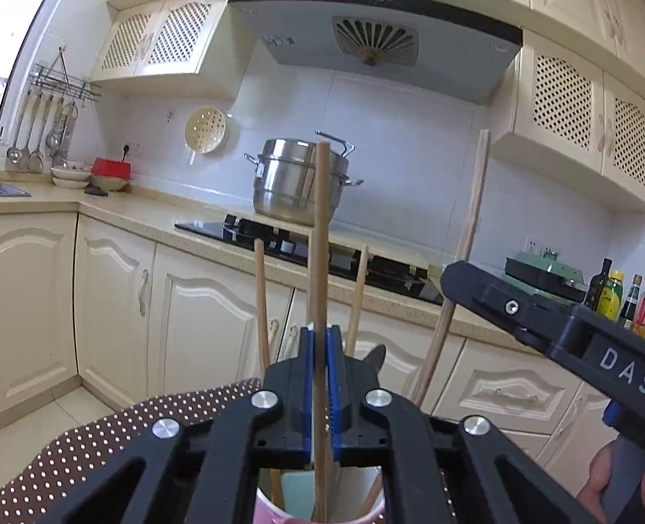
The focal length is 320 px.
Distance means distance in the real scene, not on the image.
What distance separates point (565, 414) from point (103, 121)? -> Around 2.298 metres, point to point.
How far into the scene is point (356, 127), counting from the camera? -> Somewhere near 1.189 metres.
What's the range from the camera to point (565, 414)? -> Depth: 0.605 metres.
Depth ordering question: point (81, 121) in front of point (204, 308) relative to the camera? True or false? -> false
What is the depth value of point (380, 200)? -> I'd say 1.203 metres.
For the log: distance between point (202, 122) and point (356, 127)? -> They're about 0.699 metres apart.
At what distance from the camera does point (103, 121) appear? -> I'd say 1.278 metres.
Estimate, in the real 3D scene, the distance from point (204, 308) to point (81, 121). -> That's roughly 1.290 metres.
